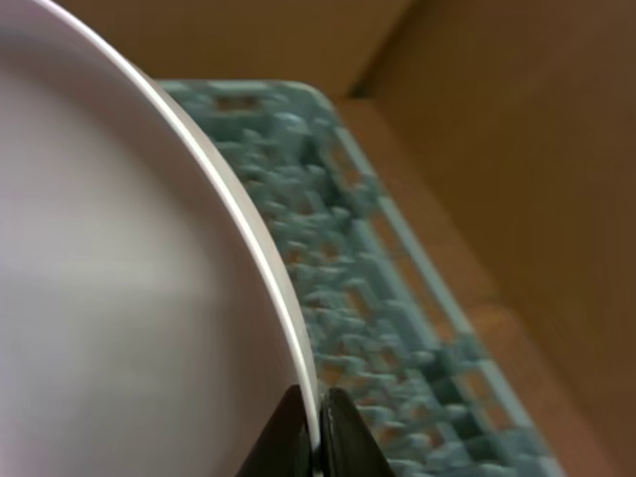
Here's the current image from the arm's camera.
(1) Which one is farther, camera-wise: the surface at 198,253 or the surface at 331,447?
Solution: The surface at 198,253 sits farther back.
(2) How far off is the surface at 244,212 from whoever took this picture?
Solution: The surface at 244,212 sits about 8.9 centimeters away.
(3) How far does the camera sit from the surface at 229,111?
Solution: It's roughly 47.7 centimeters from the lens.
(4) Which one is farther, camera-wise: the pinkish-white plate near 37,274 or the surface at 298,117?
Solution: That's the surface at 298,117.
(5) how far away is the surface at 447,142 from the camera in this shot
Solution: About 62.6 centimeters.
